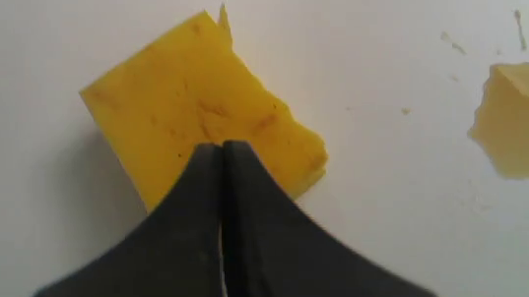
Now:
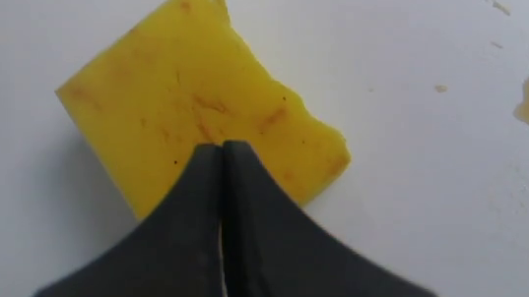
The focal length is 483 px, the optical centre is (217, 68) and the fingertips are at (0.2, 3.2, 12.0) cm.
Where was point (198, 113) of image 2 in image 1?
[201, 115]
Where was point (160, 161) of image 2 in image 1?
[166, 155]
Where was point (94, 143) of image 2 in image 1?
[110, 137]
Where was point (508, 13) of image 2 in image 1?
[465, 53]
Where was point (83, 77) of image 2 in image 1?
[103, 82]
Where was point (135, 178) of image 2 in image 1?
[144, 168]
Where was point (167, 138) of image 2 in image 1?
[174, 135]
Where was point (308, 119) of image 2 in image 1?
[294, 124]
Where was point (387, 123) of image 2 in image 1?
[361, 137]
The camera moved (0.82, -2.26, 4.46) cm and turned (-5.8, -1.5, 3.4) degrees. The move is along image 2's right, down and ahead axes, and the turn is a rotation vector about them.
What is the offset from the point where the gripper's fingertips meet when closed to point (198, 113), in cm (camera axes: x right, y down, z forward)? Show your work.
In image 1: (201, 115)
Lens distortion: small
With the camera's turn undone = (201, 115) rotated by (5.8, 1.5, -3.4) degrees = (215, 66)
Disparity in y = 66 − 113 = -47 px
Pixels from centre = 66 − 68 = -2 px
Depth = (focal length × move down − pixels from centre × move ahead) ÷ disparity = (483 × (-2.26) − (-2) × 4.46) ÷ (-47) = (-1091.58 − (-8.92)) ÷ (-47) = -1082.66 ÷ (-47) = 23.0 cm
Right of the camera = (x − centre x) × depth ÷ focal length = (198 − 217) × 23.0 ÷ 483 = -0.9 cm
Down from the camera = (y − centre y) × depth ÷ focal length = (113 − 68) × 23.0 ÷ 483 = 2.1 cm
Offset = (right, down, depth) − fingertips = (-0.9, 2.1, 23.0) − (0.2, 3.2, 12.0) = (-1.1, -1.1, 11.0) cm
If I closed now, would that point be between the fingertips? no
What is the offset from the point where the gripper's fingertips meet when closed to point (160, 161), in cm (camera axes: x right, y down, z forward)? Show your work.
In image 1: (166, 155)
Lens distortion: small
With the camera's turn undone = (166, 155) rotated by (5.8, 1.5, -3.4) degrees = (183, 108)
Disparity in y = 108 − 161 = -53 px
Pixels from centre = 108 − 68 = 40 px
Depth = (focal length × move down − pixels from centre × move ahead) ÷ disparity = (483 × (-2.26) − 40 × 4.46) ÷ (-53) = (-1091.58 − 178.4) ÷ (-53) = -1269.98 ÷ (-53) = 24.0 cm
Right of the camera = (x − centre x) × depth ÷ focal length = (160 − 217) × 24.0 ÷ 483 = -2.8 cm
Down from the camera = (y − centre y) × depth ÷ focal length = (161 − 68) × 24.0 ÷ 483 = 4.6 cm
Offset = (right, down, depth) − fingertips = (-2.8, 4.6, 24.0) − (0.2, 3.2, 12.0) = (-3.0, 1.4, 12.0) cm
If I closed now, would that point be between the fingertips? no
